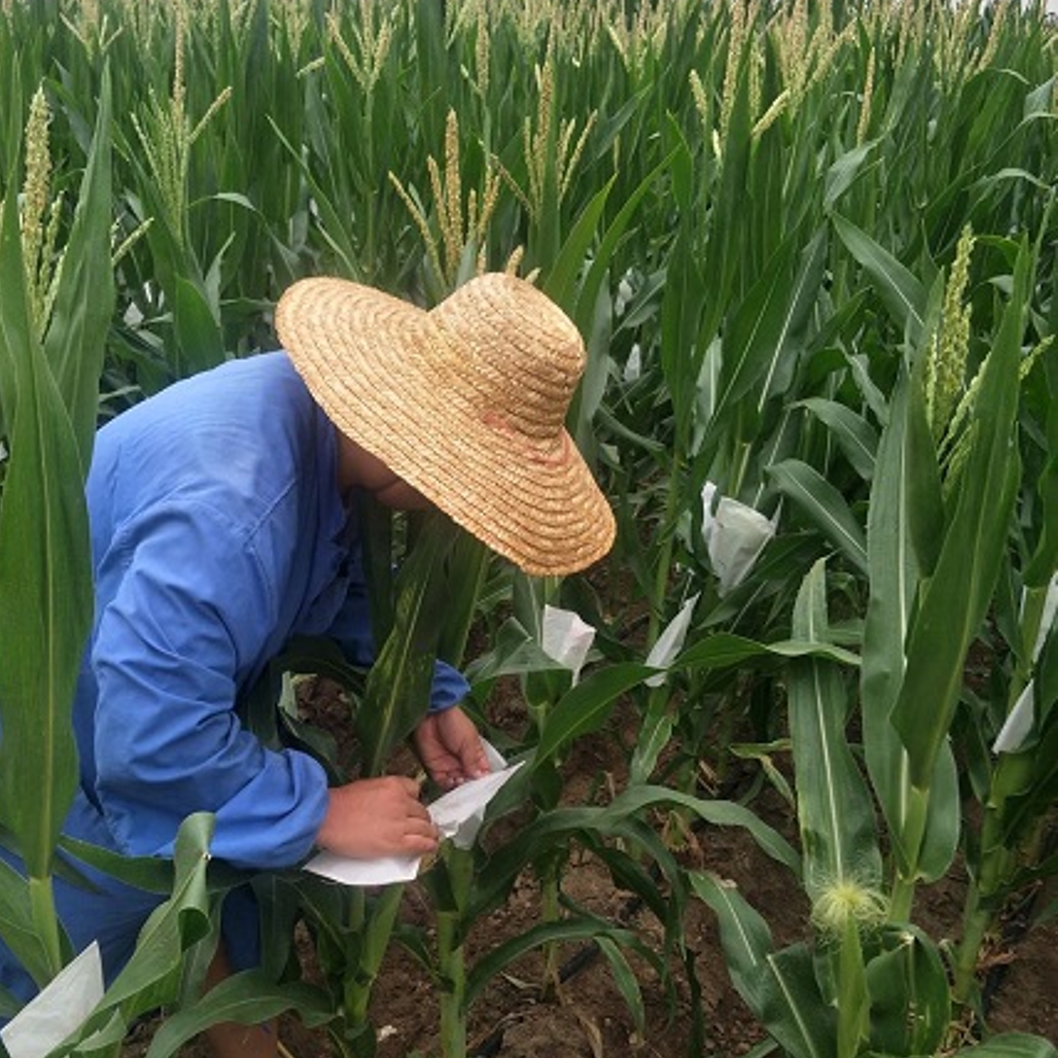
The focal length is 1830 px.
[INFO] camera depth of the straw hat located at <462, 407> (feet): 6
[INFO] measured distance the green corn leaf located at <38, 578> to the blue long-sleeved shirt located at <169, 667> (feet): 1
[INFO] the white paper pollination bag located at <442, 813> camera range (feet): 7
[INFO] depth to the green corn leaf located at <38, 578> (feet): 5
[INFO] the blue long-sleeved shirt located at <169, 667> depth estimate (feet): 6
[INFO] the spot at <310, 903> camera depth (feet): 7
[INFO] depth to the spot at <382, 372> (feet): 7
